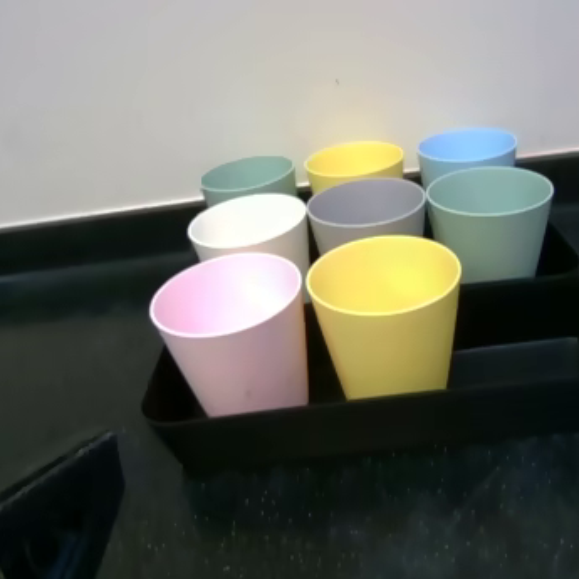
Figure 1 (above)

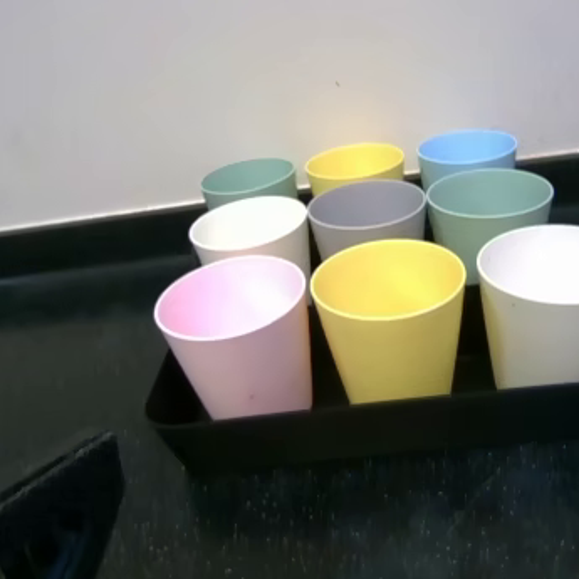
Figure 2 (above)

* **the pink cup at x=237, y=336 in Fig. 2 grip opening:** 0.067m
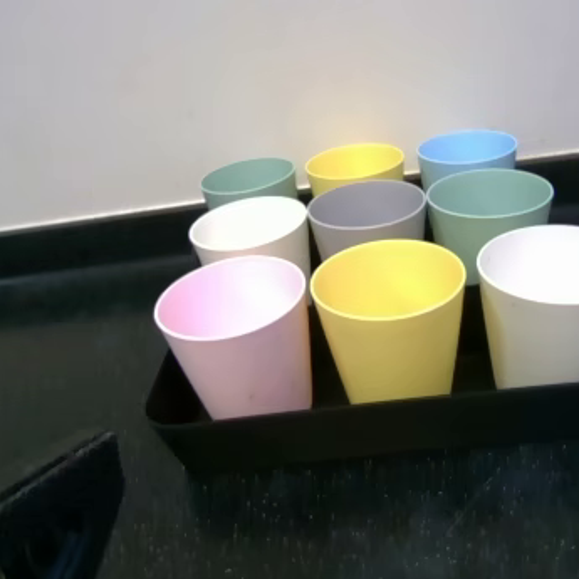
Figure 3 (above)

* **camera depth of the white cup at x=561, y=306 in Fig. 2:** 0.233m
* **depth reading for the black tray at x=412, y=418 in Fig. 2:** 0.264m
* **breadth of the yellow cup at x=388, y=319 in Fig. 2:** 0.065m
